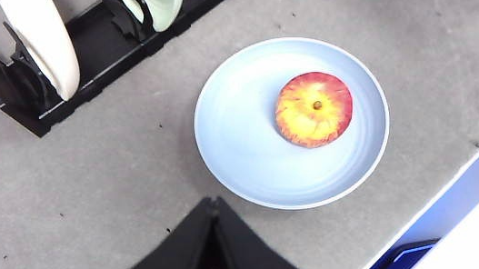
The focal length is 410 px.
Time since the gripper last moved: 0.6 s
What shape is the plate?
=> Round, like a circle.
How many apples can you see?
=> There is one apple.
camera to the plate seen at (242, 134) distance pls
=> 45.1cm.
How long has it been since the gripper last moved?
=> It has been 0.6 seconds since the gripper last moved.
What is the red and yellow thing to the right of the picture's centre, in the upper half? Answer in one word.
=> Apple
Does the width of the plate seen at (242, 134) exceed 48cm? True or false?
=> False.
